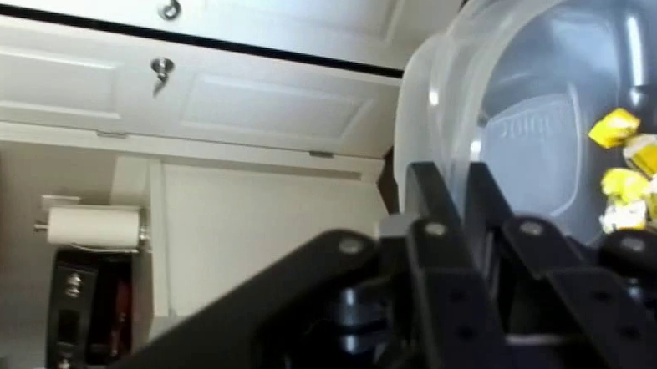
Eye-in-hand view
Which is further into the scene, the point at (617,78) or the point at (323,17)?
the point at (323,17)

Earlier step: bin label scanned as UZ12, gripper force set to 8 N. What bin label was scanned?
The scanned bin label was UZ12.

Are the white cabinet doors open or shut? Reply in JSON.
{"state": "shut"}

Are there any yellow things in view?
Yes, there are.

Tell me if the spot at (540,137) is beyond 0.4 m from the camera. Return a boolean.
false

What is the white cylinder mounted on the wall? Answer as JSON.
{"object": "paper towel roll"}

